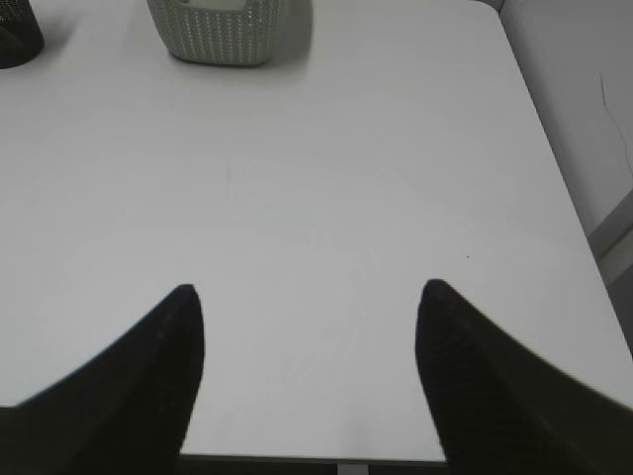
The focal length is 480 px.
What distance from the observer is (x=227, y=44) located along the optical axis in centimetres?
51.1

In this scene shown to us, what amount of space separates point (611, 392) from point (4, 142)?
54.8cm

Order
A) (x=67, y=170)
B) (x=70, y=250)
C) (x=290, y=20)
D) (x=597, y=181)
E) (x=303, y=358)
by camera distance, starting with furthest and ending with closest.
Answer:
(x=290, y=20) → (x=597, y=181) → (x=67, y=170) → (x=70, y=250) → (x=303, y=358)

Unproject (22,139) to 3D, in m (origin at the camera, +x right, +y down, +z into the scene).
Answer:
(-0.275, -0.074, 0.454)

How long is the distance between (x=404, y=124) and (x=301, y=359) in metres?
0.275

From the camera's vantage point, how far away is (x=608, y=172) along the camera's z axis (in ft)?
1.536

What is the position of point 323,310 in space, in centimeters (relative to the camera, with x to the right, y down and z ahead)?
(0.4, 7.0, 37.4)

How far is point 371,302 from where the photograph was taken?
381 mm

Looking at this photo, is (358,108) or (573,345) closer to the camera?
(573,345)

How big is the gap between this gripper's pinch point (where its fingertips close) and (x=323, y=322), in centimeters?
25.2

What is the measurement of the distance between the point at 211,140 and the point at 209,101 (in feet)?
0.186

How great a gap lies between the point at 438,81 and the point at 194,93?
0.271m

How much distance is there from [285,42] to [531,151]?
30.3 cm

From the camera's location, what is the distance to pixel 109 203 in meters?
0.419

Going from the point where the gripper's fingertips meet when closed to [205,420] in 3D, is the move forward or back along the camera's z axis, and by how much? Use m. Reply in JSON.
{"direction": "forward", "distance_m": 0.200}

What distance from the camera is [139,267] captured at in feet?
1.258

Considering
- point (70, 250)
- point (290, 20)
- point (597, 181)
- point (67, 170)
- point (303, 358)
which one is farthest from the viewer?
point (290, 20)

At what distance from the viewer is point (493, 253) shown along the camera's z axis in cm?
41.9

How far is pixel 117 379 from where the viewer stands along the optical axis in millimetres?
78

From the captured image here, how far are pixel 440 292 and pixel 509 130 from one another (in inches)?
17.84

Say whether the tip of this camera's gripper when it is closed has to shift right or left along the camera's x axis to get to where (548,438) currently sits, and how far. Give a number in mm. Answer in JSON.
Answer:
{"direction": "right", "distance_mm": 30}

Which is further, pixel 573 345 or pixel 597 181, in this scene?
pixel 597 181

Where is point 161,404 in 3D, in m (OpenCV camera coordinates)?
(-0.029, 0.034, 0.090)

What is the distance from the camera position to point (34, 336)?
1.131 ft

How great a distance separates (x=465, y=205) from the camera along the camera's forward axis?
1.472 feet

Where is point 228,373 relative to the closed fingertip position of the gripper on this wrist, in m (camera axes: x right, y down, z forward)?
(-0.061, 0.082, 0.219)
